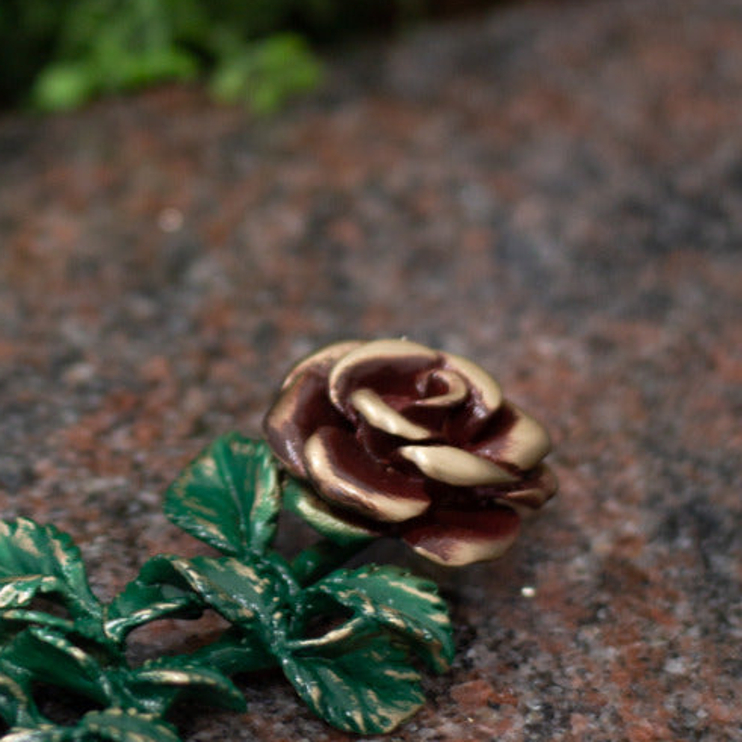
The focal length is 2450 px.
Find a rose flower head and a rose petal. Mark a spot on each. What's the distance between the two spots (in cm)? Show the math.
Rose flower head: pixel (410, 449), depth ≈ 34.7 cm
Rose petal: pixel (301, 405), depth ≈ 35.7 cm
Gap across the image ≈ 1.5 cm
Depth gap = 35.7 − 34.7 = 1.0 cm
Distance = √(gap across the image² + depth gap²) = √(1.5² + 1.0²) = 1.8 cm
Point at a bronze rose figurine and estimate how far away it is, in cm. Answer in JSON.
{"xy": [266, 612], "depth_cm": 34.4}
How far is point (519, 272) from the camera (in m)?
0.434
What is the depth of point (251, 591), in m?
0.346
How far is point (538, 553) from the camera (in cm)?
37.7
